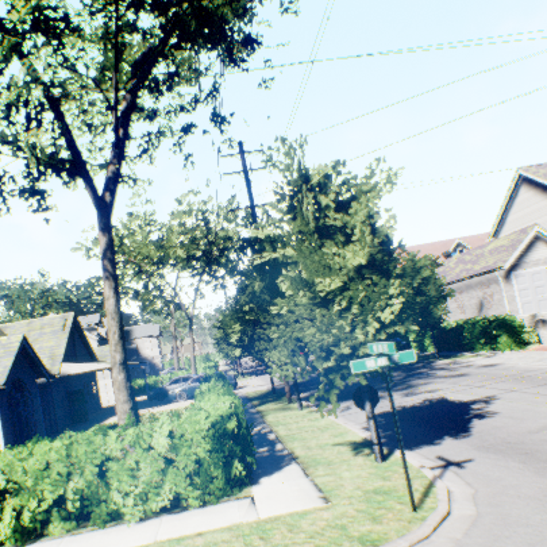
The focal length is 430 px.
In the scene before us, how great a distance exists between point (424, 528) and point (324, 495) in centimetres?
210

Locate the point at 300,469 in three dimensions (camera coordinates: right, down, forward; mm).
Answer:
(562, 4233, 8915)

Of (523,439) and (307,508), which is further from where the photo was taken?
(523,439)

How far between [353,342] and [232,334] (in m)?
32.1

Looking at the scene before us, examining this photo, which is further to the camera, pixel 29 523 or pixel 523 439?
pixel 523 439

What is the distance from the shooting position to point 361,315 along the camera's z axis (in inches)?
322

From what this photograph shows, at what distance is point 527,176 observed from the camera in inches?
1423

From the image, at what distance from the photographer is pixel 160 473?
7468 mm

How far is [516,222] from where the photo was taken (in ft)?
126

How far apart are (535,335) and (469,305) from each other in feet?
25.7

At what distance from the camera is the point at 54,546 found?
22.1ft

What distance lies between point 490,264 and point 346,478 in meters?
26.8

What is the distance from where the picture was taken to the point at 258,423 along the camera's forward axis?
15153 millimetres

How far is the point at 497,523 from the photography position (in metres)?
5.53

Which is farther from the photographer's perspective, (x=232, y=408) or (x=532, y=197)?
(x=532, y=197)

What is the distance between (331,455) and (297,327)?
11.6ft

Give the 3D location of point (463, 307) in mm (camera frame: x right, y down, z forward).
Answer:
(14282, 2804, 33935)

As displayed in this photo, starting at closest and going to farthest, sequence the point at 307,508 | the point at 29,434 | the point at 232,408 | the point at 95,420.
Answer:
1. the point at 307,508
2. the point at 232,408
3. the point at 29,434
4. the point at 95,420

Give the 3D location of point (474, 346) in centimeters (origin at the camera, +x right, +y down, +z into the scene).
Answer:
(1179, 449, 2625)

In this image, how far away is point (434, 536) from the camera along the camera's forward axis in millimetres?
5403

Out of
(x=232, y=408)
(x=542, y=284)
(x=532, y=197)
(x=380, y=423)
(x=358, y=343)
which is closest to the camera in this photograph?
(x=358, y=343)

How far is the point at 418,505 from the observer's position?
6.22 metres

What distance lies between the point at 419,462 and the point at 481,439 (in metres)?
2.06
